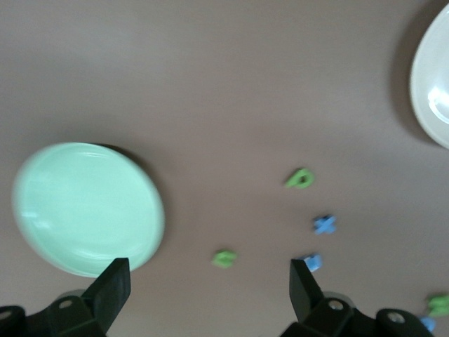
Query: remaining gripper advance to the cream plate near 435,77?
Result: ~16.6 cm.
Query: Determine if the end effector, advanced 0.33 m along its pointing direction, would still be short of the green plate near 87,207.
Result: No.
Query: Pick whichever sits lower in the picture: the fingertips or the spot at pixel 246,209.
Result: The fingertips.
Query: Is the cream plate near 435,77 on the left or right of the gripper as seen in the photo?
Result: Right.
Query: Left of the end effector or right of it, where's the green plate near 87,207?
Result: Left.
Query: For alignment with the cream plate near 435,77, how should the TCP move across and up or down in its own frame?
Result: Right: 25.4 cm and up: 15.8 cm.
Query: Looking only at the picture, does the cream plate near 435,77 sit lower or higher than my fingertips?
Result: Higher.
